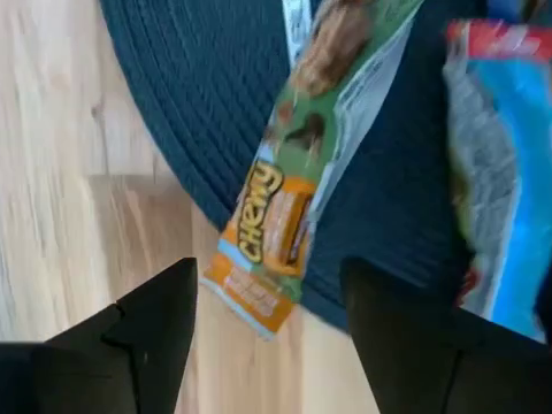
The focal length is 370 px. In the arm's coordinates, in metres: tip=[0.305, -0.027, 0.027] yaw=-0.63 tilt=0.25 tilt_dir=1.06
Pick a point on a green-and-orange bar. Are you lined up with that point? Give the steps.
Green-and-orange bar: pixel (288, 200)
Going straight down, the gripper lands at: (270, 265)
Offset right in the picture ≈ 0.005 m
Offset up in the picture ≈ 0.021 m
Picture right, in the arm's axes = (cos(yaw), sin(yaw)) = (cos(-0.63), sin(-0.63)) = (0.808, -0.589)
Picture up, in the arm's axes = (-sin(yaw), cos(yaw)) = (0.589, 0.808)
Move = offset right * picture right + offset up * picture up = 0.005 * (0.808, -0.589) + 0.021 * (0.589, 0.808) = (0.016, 0.014) m
Goal = tip + move = (0.305, -0.027) + (0.016, 0.014) = (0.321, -0.013) m
Distance to move = sqrt(0.016^2 + 0.014^2) = 0.021 m
Lined up (within 0.02 m)? 0.021 >= 0.02, so no
